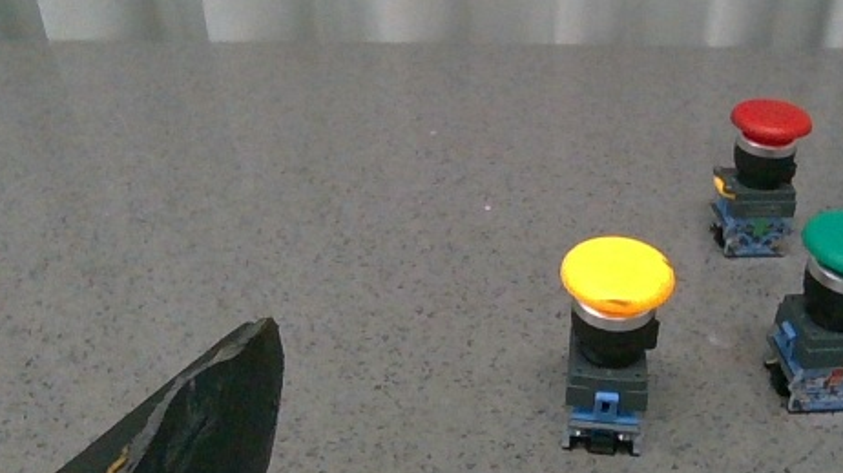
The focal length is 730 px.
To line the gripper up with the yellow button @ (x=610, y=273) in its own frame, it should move 27 millimetres right and 84 millimetres down.
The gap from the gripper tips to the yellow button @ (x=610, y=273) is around 150 millimetres.
